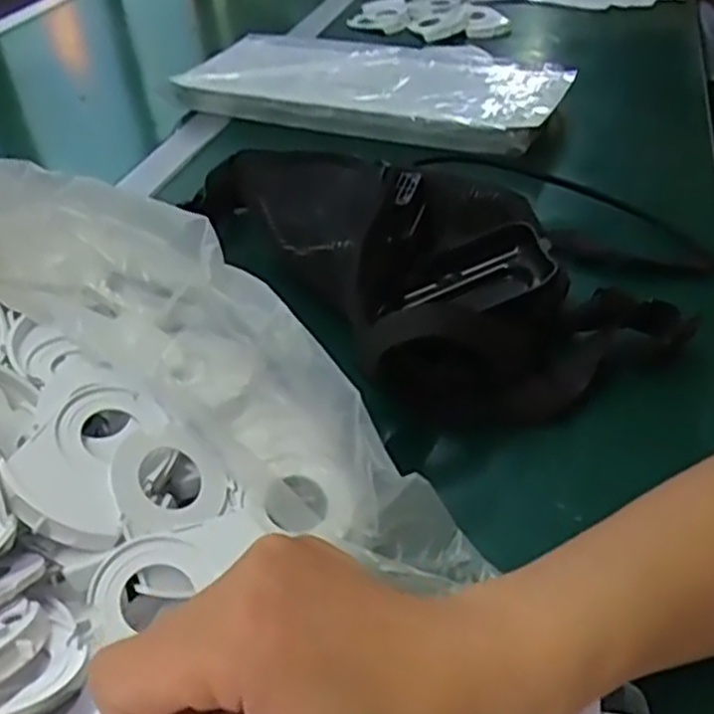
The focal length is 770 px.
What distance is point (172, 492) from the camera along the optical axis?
1.208 feet

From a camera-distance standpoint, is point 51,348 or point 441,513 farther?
point 51,348

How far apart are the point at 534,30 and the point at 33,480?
3.966ft

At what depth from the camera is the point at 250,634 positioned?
19.6 centimetres

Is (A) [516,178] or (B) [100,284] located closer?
(B) [100,284]

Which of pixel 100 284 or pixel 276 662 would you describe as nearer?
pixel 276 662

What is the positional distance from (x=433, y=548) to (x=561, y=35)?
1.17 metres

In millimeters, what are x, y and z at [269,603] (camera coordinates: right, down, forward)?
(-23, 66, 205)

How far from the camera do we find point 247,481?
1.152 ft

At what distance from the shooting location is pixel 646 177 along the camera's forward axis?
659 mm

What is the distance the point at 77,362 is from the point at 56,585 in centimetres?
11.5

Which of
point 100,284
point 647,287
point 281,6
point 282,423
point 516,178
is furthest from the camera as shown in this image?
point 281,6

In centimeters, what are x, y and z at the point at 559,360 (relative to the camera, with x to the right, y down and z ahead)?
(11.2, 0.2, 42.5)

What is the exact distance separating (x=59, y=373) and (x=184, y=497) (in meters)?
0.09

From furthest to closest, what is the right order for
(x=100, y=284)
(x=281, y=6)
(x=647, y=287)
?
(x=281, y=6)
(x=647, y=287)
(x=100, y=284)

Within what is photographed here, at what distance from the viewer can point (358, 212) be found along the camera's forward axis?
457mm

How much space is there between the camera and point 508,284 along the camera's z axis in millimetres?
444

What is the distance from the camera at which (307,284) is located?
476 millimetres

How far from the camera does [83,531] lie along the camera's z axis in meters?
0.32

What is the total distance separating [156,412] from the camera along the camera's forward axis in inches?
14.54

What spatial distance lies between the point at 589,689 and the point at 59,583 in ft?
0.70

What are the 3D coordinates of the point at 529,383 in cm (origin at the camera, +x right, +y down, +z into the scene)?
(8.9, 1.4, 39.6)

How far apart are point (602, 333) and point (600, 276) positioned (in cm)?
9.1
